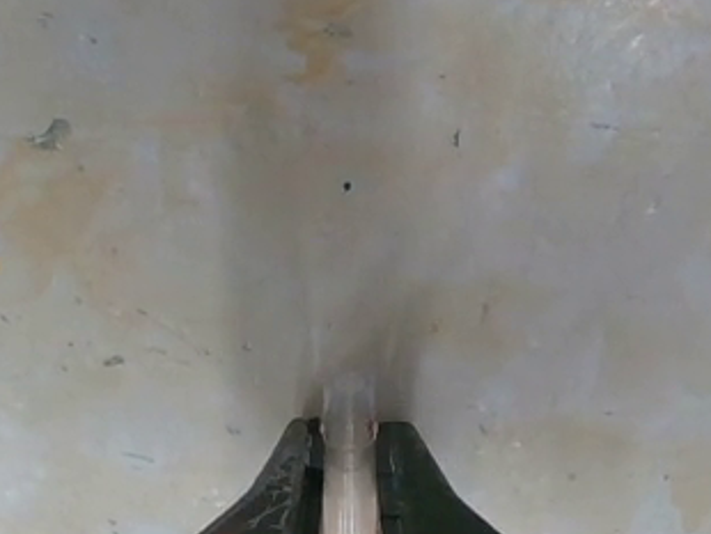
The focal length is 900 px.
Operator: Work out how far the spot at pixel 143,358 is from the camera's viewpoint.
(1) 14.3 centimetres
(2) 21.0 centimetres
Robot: (1) 14.3 centimetres
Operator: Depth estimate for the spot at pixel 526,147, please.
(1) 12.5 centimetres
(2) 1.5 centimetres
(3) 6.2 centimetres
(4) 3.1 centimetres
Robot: (1) 12.5 centimetres
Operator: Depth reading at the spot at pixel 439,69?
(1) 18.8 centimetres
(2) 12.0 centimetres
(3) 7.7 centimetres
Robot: (2) 12.0 centimetres
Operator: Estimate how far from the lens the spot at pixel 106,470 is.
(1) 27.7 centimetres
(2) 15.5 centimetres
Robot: (2) 15.5 centimetres
